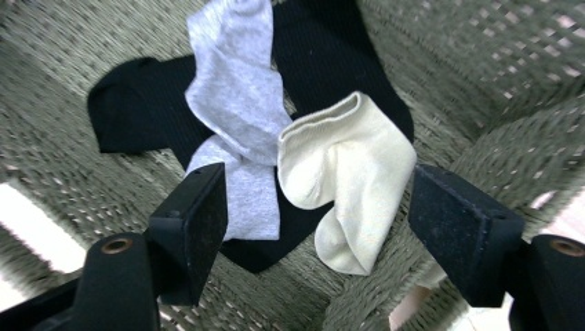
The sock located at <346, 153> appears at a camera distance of 0.218 m.
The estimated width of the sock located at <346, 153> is 0.082 m.
